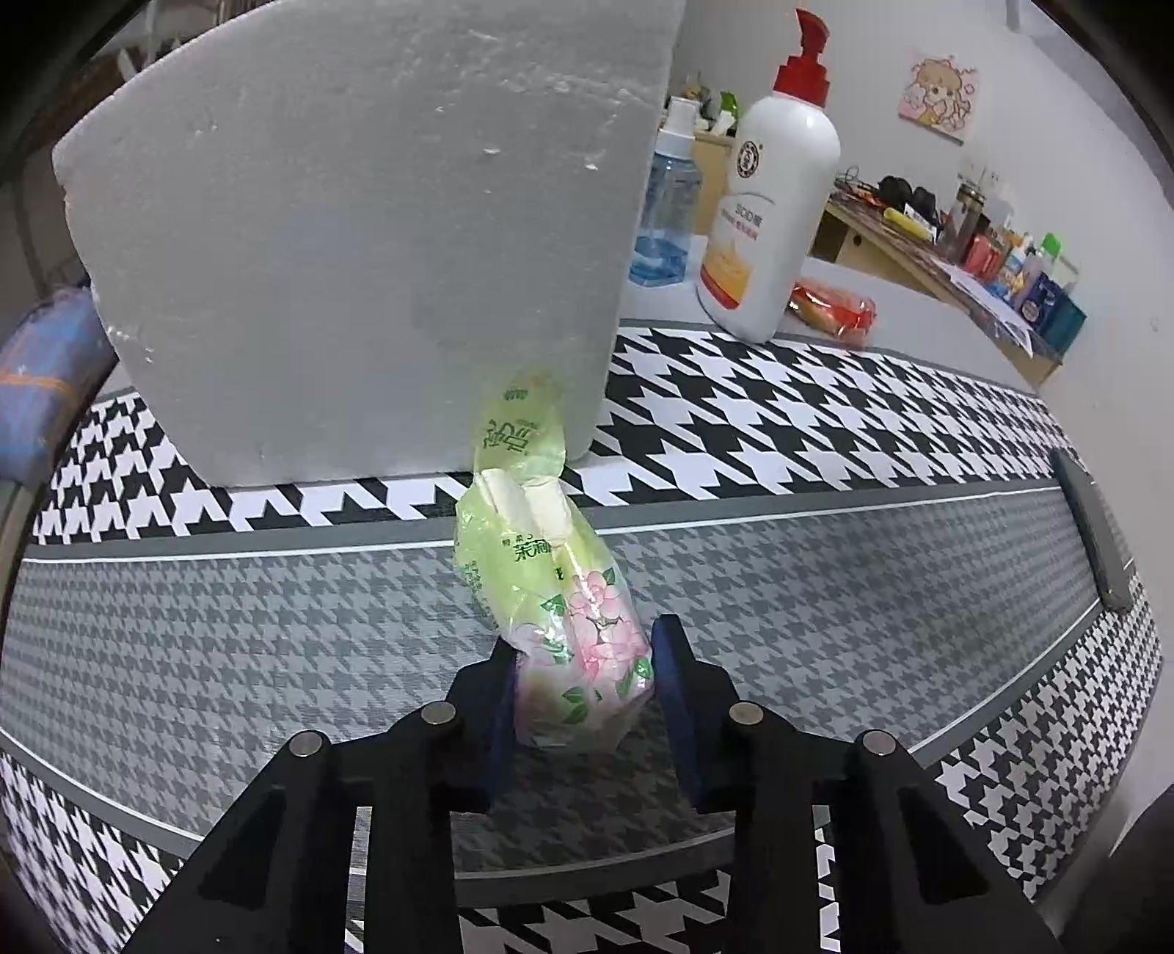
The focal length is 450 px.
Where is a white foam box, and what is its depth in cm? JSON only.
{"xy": [352, 243], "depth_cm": 8.1}
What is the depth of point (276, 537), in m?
0.14
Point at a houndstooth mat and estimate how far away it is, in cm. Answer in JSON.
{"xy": [219, 638], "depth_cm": 11.0}
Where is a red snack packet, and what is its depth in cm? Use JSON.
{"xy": [837, 309], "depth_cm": 25.0}
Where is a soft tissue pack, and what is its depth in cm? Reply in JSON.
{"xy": [579, 660], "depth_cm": 10.1}
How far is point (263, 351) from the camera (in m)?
0.10
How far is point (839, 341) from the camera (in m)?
0.26
